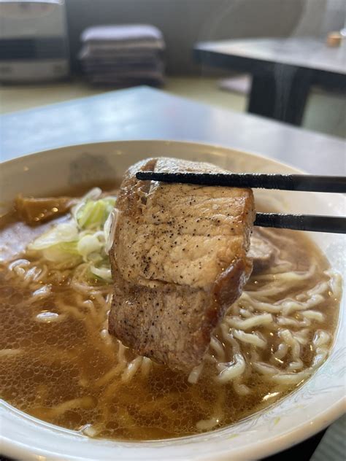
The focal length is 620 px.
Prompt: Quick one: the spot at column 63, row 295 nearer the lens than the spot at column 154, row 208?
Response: No

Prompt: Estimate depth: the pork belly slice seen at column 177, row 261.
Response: 26.3 cm

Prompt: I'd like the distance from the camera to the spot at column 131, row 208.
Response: 29.0 cm

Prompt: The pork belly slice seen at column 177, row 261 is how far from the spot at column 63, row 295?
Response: 9.4 cm

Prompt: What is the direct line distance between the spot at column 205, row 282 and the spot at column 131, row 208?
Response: 6.0 cm

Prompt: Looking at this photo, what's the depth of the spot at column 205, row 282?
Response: 25.2 cm

